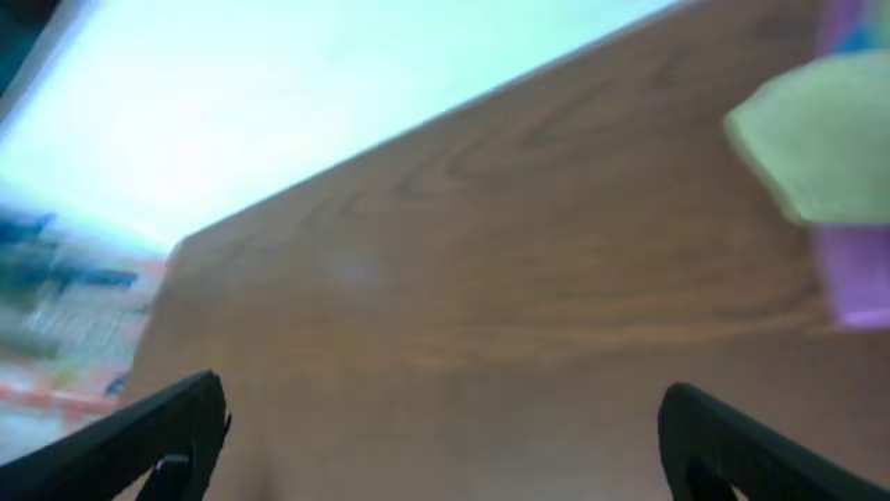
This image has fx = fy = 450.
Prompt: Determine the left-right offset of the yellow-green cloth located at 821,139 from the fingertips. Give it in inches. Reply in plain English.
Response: To line the gripper up with the yellow-green cloth located at 821,139, it needs to move 10.4 inches to the right.

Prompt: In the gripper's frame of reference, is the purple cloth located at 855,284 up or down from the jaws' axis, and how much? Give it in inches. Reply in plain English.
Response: The gripper's vertical error to the purple cloth located at 855,284, expressed in its own frame, is 2.3 inches down.

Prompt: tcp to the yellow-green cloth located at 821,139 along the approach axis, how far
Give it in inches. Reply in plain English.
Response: Moving straight along its axis, the tool tip reaches the level of the yellow-green cloth located at 821,139 after 9.7 inches.

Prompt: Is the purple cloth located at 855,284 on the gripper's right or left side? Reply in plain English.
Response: With respect to the fingers, the purple cloth located at 855,284 is located on the right.

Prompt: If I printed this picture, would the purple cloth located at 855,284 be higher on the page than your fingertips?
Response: Yes.

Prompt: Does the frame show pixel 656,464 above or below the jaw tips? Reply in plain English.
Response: Pixel 656,464 appears below the jaw tips in the frame.

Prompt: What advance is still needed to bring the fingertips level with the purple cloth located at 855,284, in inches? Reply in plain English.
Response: The fingertips would draw even with the purple cloth located at 855,284 after a forward move of 6.5 inches.

